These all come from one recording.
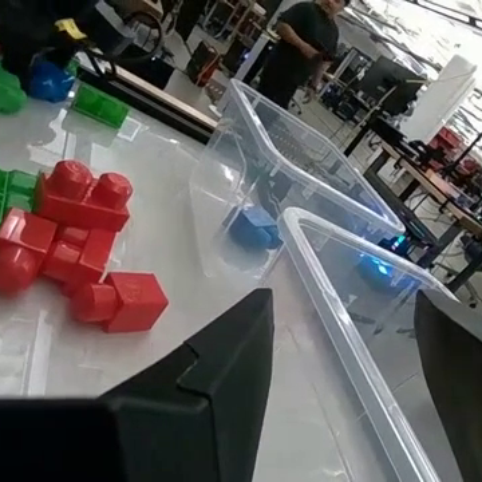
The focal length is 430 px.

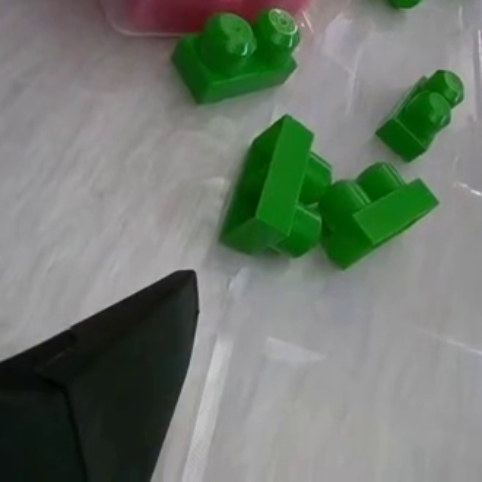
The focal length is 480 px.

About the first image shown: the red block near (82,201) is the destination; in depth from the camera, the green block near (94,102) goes closer
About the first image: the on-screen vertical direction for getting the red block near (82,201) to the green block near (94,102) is up
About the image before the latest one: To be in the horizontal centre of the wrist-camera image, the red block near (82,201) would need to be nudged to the right.
